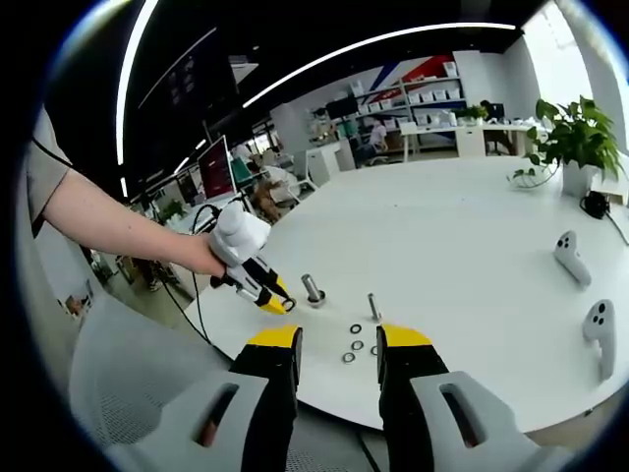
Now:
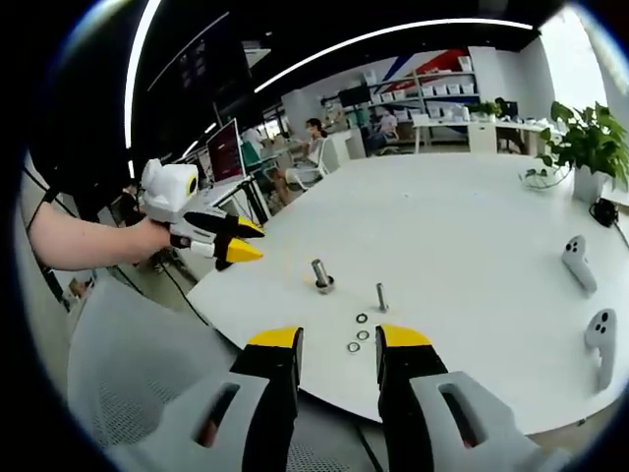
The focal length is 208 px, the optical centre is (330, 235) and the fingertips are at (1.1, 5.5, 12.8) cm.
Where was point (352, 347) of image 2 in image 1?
[348, 358]
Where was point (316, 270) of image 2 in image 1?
[307, 285]
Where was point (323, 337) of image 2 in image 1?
[318, 349]
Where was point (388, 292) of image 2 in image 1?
[380, 301]
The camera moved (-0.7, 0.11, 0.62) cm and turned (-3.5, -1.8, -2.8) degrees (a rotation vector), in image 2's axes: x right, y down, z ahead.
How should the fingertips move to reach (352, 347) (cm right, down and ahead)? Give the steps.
In image 1: (348, 358)
Lens distortion: too large to triangulate
Estimated depth ≈ 26.9 cm
Right of the camera ≈ 3.3 cm
Down from the camera ≈ 16.4 cm
From the fingertips = (right, down, depth) − fingertips = (3.3, 16.4, 26.9) − (1.1, 5.5, 12.8) = (2.2, 10.9, 14.1) cm
Between the fingers? no
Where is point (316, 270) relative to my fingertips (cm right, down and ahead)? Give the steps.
In image 1: (307, 285)
Lens distortion: small
With the camera's turn undone = (307, 285) rotated by (3.5, 1.8, 2.8) degrees = (312, 271)
Shift in x = 312 − 316 = -4 px, too small to triangulate
Estimated depth ≈ 35.9 cm
Right of the camera ≈ -2.3 cm
Down from the camera ≈ 6.3 cm
From the fingertips = (right, down, depth) − fingertips = (-2.3, 6.3, 35.9) − (1.1, 5.5, 12.8) = (-3.4, 0.8, 23.1) cm
Between the fingers? no
